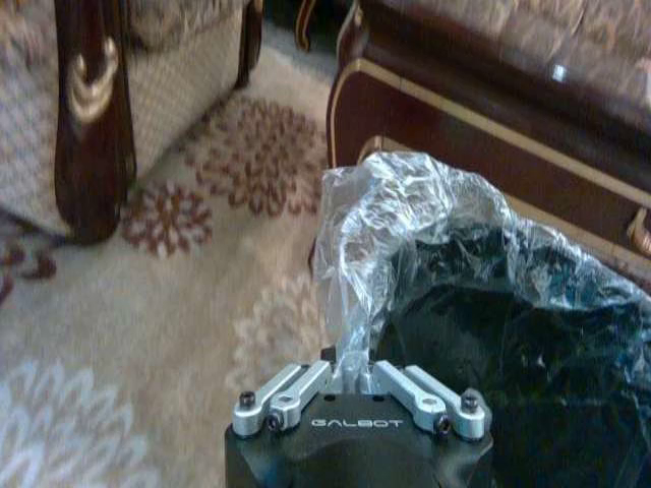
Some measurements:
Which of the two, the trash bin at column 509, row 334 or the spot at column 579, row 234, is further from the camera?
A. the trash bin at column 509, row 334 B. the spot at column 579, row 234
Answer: B. the spot at column 579, row 234
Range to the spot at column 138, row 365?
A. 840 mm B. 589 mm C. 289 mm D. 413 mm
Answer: B. 589 mm
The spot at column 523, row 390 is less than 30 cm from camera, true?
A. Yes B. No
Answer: A. Yes
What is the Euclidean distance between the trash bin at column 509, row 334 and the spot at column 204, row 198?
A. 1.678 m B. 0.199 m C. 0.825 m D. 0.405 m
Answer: C. 0.825 m
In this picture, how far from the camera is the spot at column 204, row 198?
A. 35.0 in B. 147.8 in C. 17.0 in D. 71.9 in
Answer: A. 35.0 in
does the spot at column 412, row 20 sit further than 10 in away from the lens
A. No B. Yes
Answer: B. Yes
